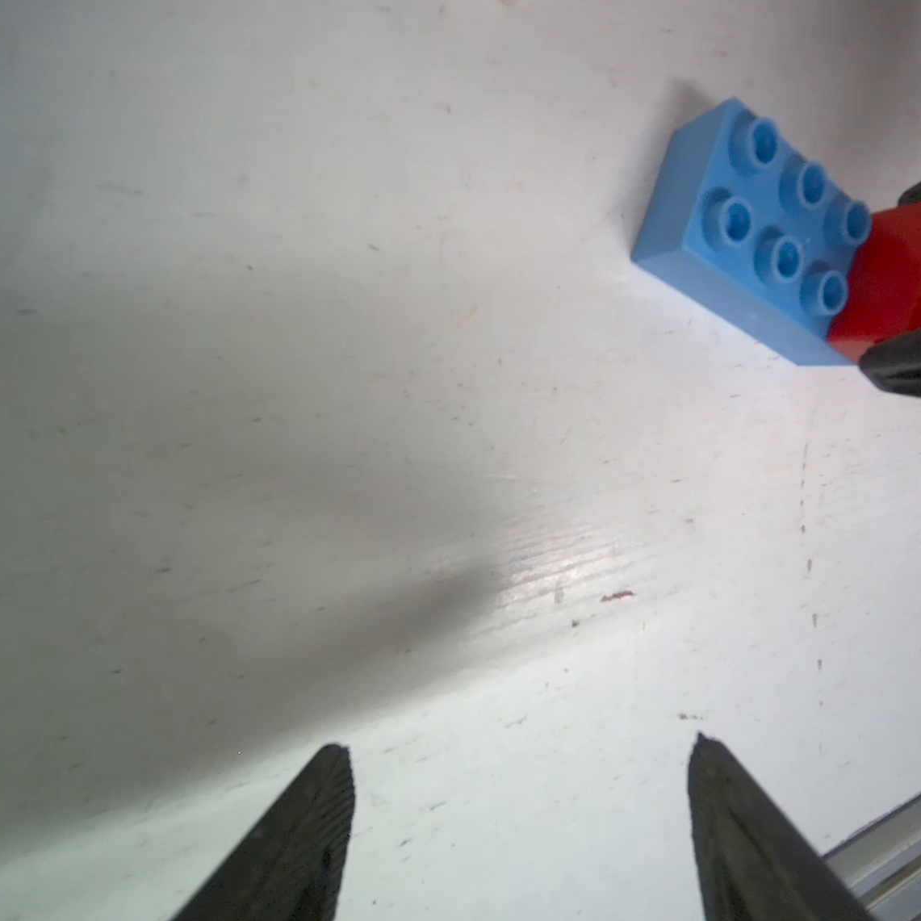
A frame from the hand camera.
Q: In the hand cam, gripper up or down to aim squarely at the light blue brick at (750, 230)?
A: up
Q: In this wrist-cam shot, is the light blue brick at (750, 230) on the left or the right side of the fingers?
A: right
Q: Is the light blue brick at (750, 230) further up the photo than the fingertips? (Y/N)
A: Y
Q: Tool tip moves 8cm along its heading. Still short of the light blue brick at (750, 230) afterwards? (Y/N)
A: N
